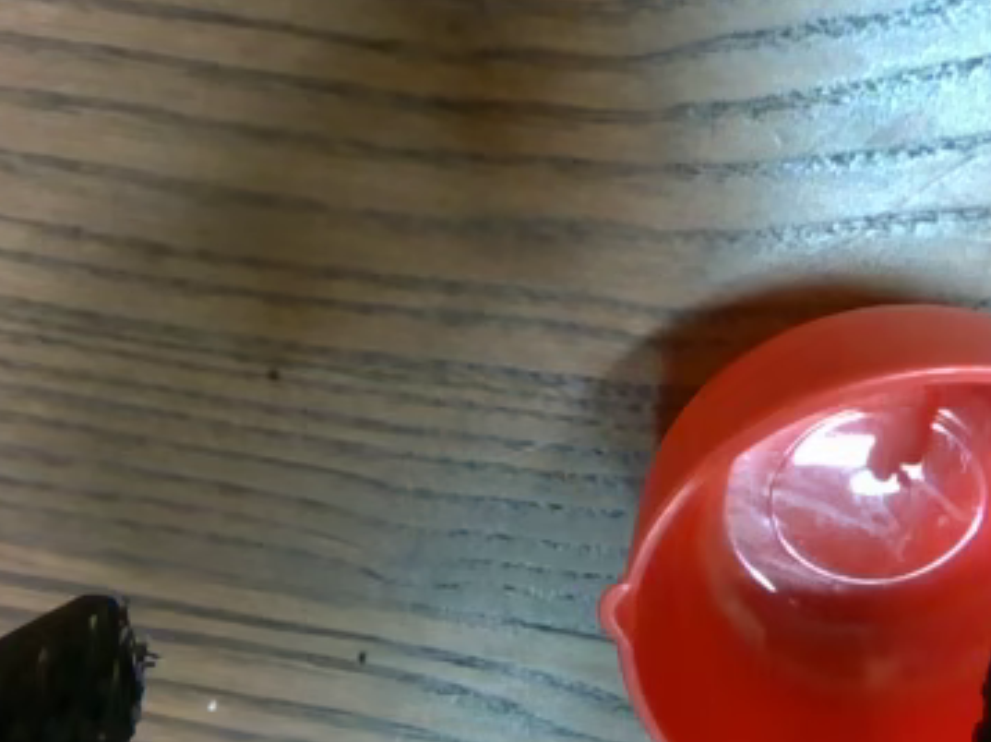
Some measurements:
Estimate the gripper-frame move that brings the fingertips to the red cup at (914, 466).
A: left by 4.5 cm, up by 0.5 cm and forward by 2.6 cm
B: right by 4.5 cm, up by 0.5 cm and forward by 2.6 cm
B: right by 4.5 cm, up by 0.5 cm and forward by 2.6 cm
